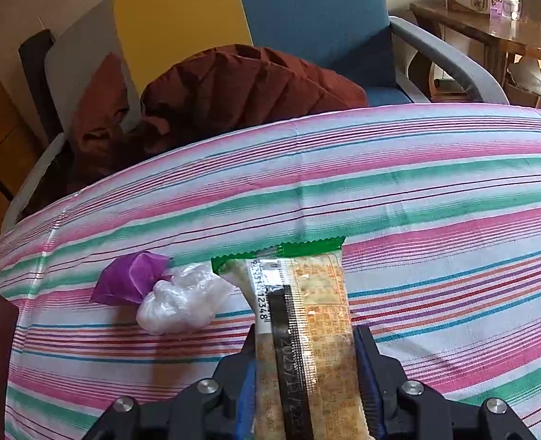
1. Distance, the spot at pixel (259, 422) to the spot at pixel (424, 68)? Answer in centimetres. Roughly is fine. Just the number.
120
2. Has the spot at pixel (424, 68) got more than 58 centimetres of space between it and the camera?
yes
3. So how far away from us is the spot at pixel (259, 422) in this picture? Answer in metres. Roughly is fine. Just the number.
0.08
